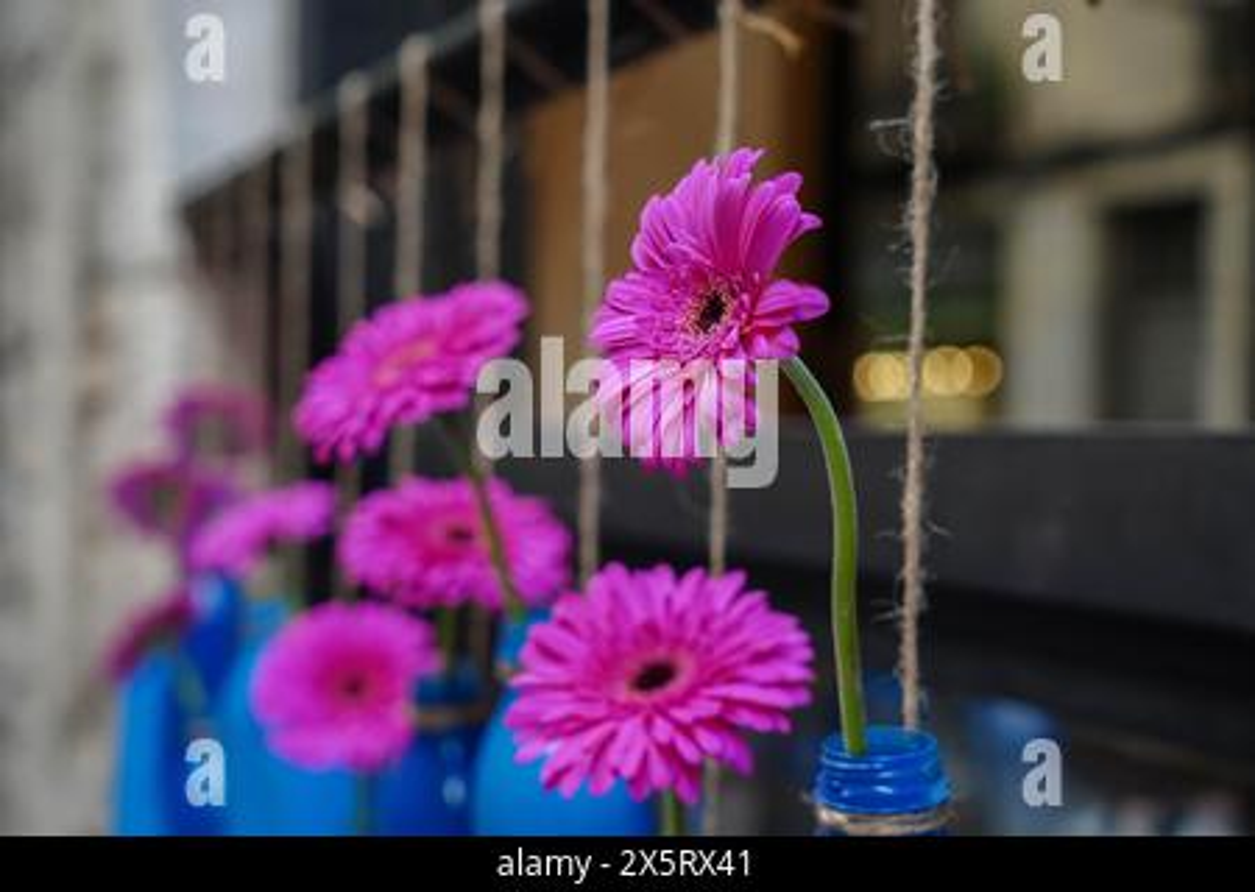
Width across the blue glass bottle near [174, 720], please. [m] No need to be exact.
=> The blue glass bottle near [174, 720]: about 0.07 meters.
Of the two, the pink gerbera flower near [704, 310] and the hanging rope near [352, 241], which one is farther back?
=> I think the hanging rope.
the depth at the green stem near [838, 553] (m)? No need to be exact.
=> About 0.65 meters from the camera.
I'd like to know the distance between the green stem near [838, 553] and the pink gerbera flower near [704, 310]. [m] No need to be exact.
=> They're about 0.10 meters apart.
Does the blue bottle neck near [882, 781] fit in 0.06 meters of space side to side? Answer yes or no.
=> Yes.
how long the pink gerbera flower near [704, 310] is (m)? No need to be exact.
=> Around 0.10 meters long.
